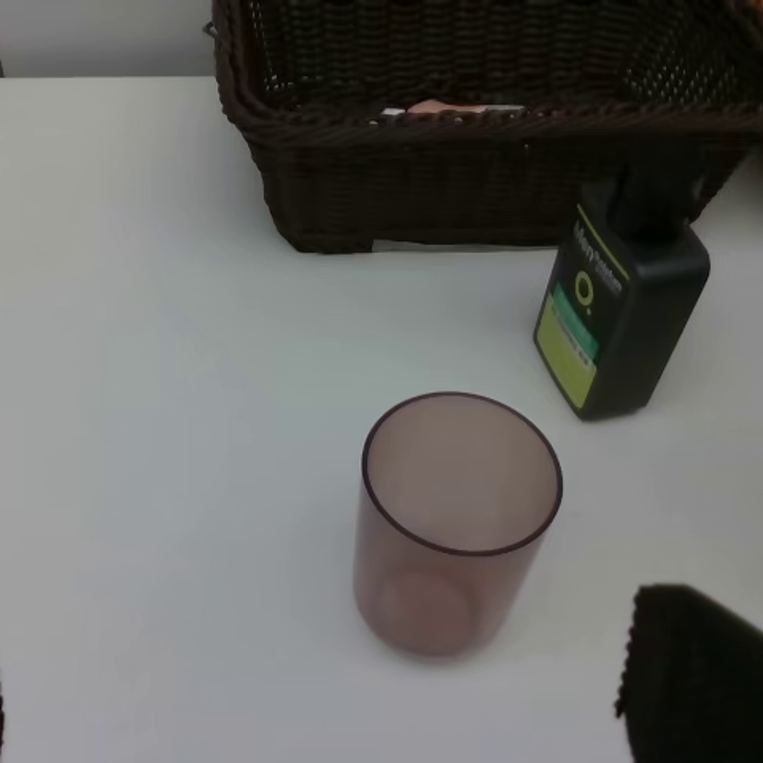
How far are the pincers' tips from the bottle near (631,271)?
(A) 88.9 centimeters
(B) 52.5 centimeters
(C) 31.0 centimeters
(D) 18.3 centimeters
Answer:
C
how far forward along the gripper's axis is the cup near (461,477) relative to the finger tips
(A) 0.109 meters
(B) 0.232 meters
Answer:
B
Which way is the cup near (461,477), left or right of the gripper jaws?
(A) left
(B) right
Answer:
B
